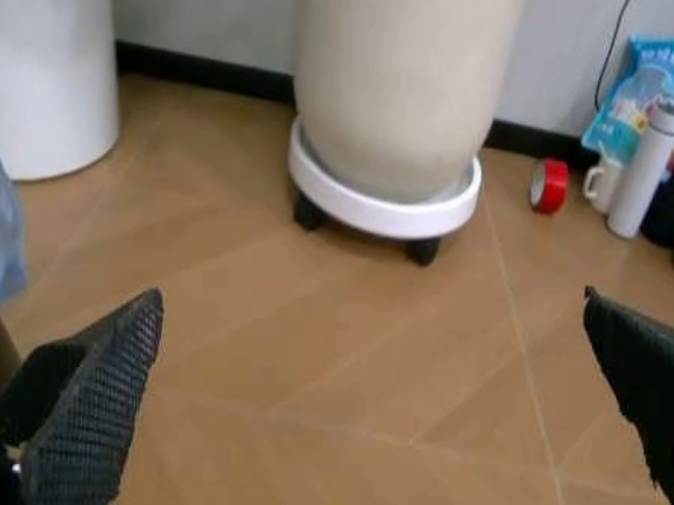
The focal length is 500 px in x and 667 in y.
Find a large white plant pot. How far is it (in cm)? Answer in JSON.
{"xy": [410, 12], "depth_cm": 74.8}
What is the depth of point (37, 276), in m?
0.844
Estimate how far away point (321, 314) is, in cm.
87.7
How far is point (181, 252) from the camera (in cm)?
93.4
